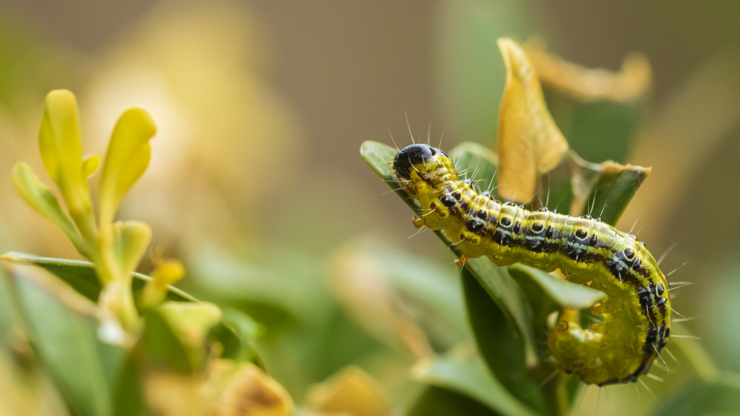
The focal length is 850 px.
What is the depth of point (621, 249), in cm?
6.3
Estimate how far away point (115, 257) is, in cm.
5.5
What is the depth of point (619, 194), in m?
0.062
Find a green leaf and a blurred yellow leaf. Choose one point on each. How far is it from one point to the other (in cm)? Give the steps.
Green leaf: pixel (483, 310), depth ≈ 5.9 cm
Blurred yellow leaf: pixel (524, 128), depth ≈ 6.1 cm
Gap across the image ≈ 1.3 cm
Depth gap = 6.1 − 5.9 = 0.2 cm
Straight-line distance = √(gap across the image² + depth gap²) = √(1.3² + 0.2²) = 1.3 cm
